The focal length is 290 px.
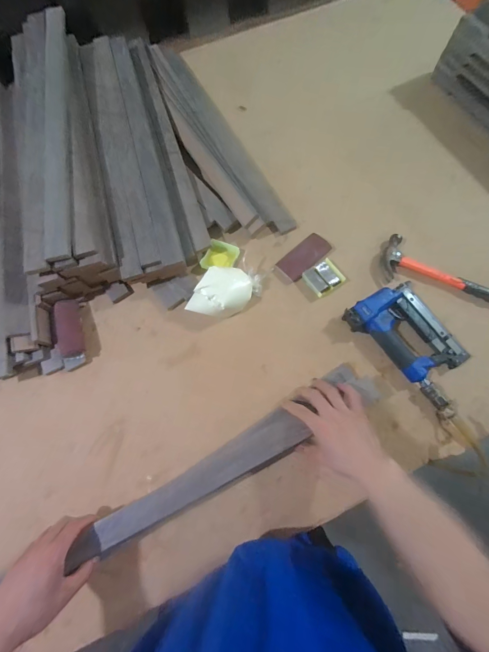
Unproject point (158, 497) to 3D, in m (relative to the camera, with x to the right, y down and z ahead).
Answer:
(-0.132, 0.263, 0.438)

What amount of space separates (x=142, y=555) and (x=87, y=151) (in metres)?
0.776

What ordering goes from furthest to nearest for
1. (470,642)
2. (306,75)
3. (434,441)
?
(306,75), (434,441), (470,642)

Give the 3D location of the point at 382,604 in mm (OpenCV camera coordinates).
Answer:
(176, 355, 366)

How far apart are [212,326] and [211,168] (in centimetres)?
38.8

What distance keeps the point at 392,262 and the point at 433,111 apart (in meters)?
0.496

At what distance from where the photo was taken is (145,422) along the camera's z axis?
20.61 inches

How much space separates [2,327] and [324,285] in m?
0.620

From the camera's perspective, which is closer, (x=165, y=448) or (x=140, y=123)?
(x=165, y=448)

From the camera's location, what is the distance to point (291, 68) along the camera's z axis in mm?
834

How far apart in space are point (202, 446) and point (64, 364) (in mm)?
308

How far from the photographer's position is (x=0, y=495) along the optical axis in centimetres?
49.5

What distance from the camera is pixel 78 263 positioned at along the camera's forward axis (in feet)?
1.715

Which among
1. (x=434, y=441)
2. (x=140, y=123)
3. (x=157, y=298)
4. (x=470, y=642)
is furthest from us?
(x=140, y=123)

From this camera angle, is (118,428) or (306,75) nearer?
(118,428)

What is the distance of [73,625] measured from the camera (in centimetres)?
42.6

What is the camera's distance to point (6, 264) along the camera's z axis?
1.880 ft

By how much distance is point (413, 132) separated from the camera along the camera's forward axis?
2.442 feet

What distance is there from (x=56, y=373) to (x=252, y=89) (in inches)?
36.96

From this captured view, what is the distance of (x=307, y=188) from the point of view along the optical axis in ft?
2.233

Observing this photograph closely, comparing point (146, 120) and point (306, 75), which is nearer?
point (146, 120)

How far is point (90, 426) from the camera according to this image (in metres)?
0.530

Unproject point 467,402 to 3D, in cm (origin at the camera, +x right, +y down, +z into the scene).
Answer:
(39.6, 13.6, 50.7)
